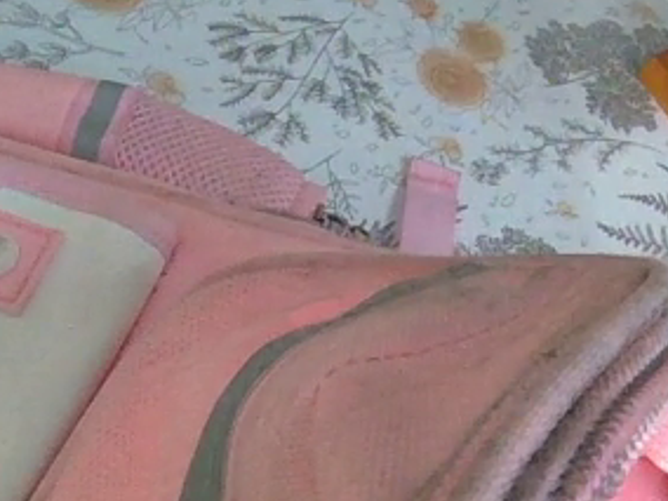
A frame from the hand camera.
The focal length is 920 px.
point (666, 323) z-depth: 89 millimetres
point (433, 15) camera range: 524 millimetres
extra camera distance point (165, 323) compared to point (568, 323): 153 millimetres
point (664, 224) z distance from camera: 482 millimetres
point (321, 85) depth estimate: 461 millimetres
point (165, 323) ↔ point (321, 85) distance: 245 millimetres
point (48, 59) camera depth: 417 millimetres
